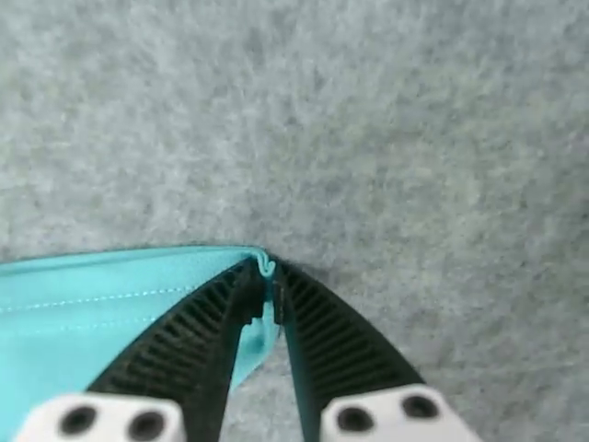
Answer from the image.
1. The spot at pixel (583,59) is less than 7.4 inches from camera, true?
yes
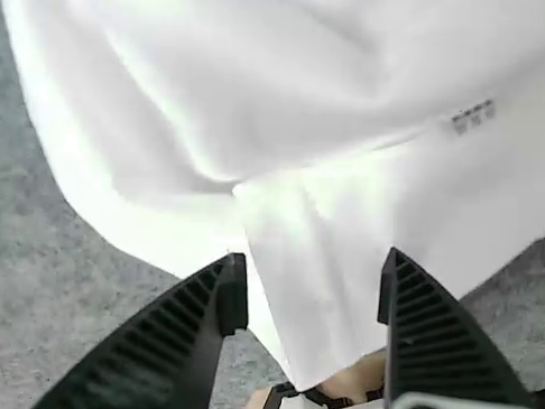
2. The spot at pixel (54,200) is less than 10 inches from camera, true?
yes
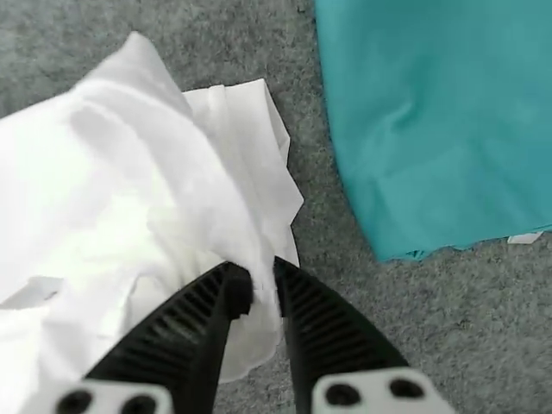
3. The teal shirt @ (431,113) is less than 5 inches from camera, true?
no
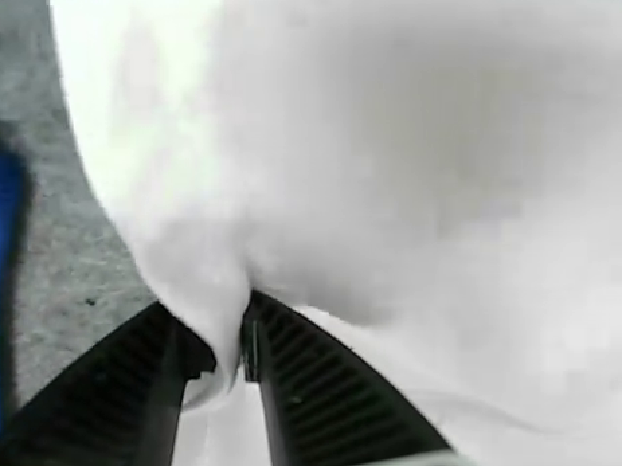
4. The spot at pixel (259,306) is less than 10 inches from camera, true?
yes
